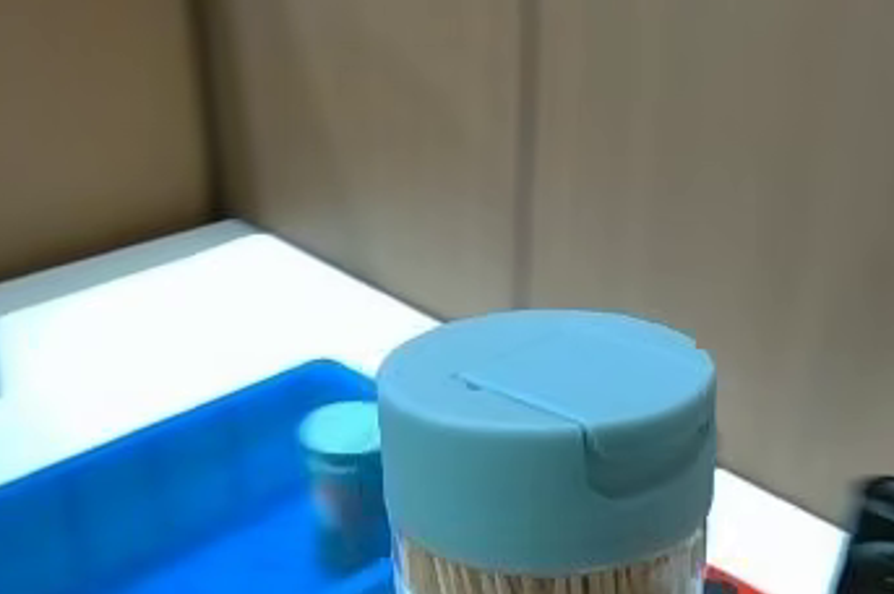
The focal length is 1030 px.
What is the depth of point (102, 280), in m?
0.84
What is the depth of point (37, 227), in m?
0.85
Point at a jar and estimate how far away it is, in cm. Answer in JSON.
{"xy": [548, 436], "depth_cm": 12.1}
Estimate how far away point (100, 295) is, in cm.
81.9
